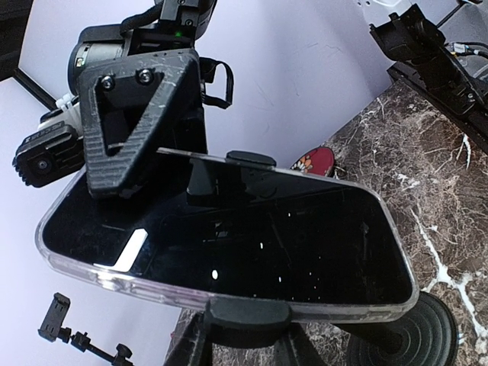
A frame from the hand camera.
which way to nudge the arm for the black plastic folding stand at (422, 338), left or right
right
Distance of the phone from the lens?
3.6 inches
How far is the phone displaced sideways from the gripper fingers?
left 0.3 inches
In the hand cam, gripper up or down to aim squarely at the phone?
up
Still short of the black plastic folding stand at (422, 338) after the jaws advance 2 inches straight ahead? (yes/no)
no
